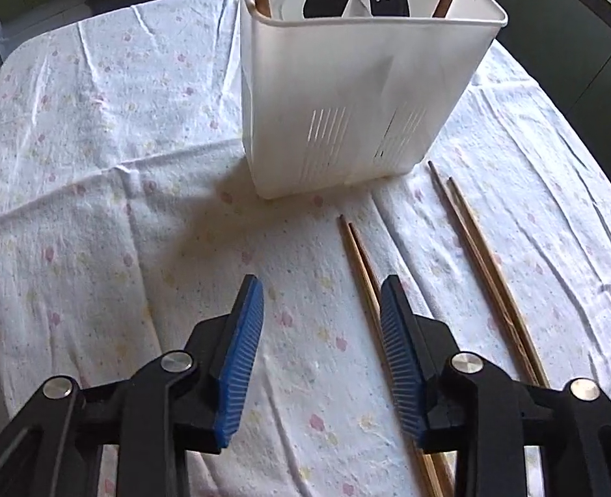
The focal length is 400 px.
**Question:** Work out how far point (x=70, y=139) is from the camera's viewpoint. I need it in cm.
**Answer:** Looks like 29.0 cm.

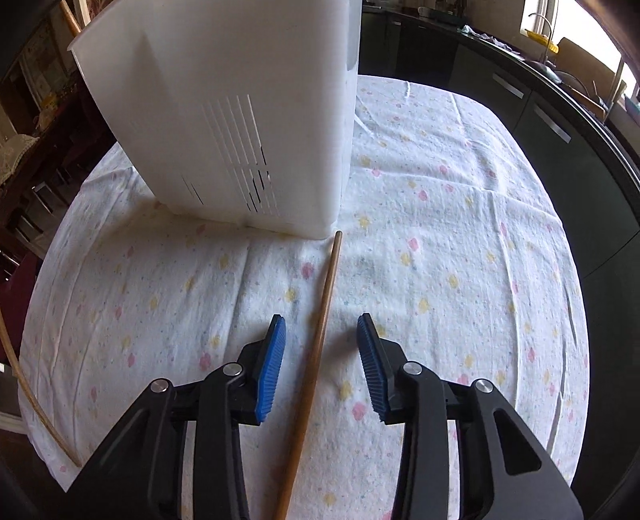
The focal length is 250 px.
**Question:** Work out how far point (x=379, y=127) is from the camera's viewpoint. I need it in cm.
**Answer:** Looks like 21.1 cm.

